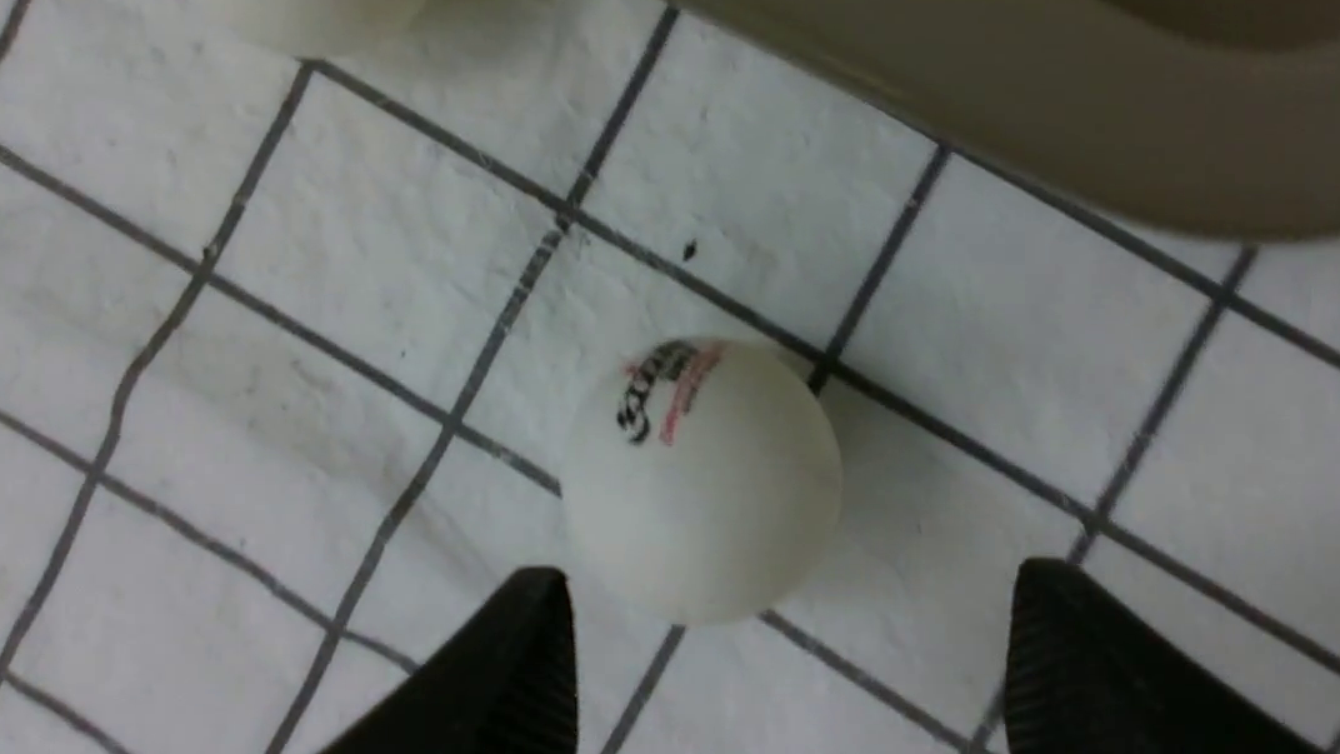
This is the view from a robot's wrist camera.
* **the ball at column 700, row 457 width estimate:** 3.9 centimetres.
